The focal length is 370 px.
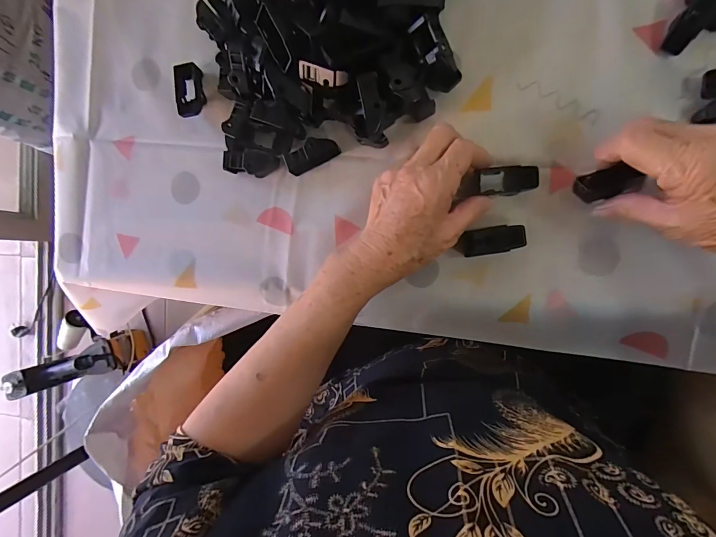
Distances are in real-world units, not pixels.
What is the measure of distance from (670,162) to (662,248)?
0.097 metres

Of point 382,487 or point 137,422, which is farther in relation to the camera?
point 137,422

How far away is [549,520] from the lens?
20.2cm

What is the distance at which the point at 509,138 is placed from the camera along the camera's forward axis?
1.072 feet

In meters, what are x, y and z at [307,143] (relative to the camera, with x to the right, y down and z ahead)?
(-0.045, -0.113, 0.337)

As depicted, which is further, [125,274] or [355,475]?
[125,274]

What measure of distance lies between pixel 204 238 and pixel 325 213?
12.9cm

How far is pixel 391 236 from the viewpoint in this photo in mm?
289

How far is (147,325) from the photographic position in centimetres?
105.5

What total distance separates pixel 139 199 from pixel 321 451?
0.312 meters

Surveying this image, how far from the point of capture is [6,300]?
1.147 metres

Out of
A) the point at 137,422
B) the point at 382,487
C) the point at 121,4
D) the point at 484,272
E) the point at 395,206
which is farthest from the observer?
the point at 137,422

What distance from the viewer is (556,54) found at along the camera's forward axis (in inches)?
12.36

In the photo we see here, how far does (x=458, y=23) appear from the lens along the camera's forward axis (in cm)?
32.8

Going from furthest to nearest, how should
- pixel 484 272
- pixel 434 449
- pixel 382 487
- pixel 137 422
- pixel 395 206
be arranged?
1. pixel 137 422
2. pixel 484 272
3. pixel 395 206
4. pixel 434 449
5. pixel 382 487

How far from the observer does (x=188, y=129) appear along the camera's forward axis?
37.0cm

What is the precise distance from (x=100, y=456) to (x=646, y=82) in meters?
0.718

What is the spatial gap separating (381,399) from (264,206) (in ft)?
0.688

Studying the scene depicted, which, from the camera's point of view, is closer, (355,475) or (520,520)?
(520,520)

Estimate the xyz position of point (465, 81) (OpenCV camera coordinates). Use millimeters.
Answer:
(94, -164, 328)

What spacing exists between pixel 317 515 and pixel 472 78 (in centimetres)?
34.7

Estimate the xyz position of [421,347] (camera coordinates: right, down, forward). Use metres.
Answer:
(0.068, 0.084, 0.398)

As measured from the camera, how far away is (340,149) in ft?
1.141
